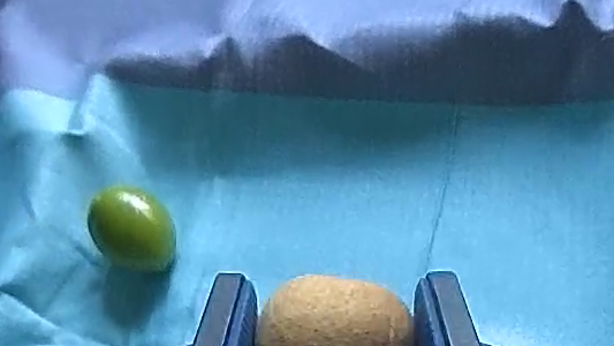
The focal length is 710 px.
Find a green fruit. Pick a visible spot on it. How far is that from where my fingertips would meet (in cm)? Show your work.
Where the fingertips would meet: at (344, 308), depth: about 12.9 cm
Green fruit: at (127, 223), depth: about 28.0 cm
Forward = object depth - fingertip depth = 28.0 - 12.9 = 15.1 cm
Right of the fingertips: about -8.7 cm
Down from the fingertips: about 0.9 cm
Distance = sqrt(forward^2 + right^2 + down^2) = sqrt(15.1^2 + (-8.7)^2 + 0.9^2) = 17.5 cm
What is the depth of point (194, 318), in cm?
26.9
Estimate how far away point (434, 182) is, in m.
0.280
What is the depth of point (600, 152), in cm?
25.8
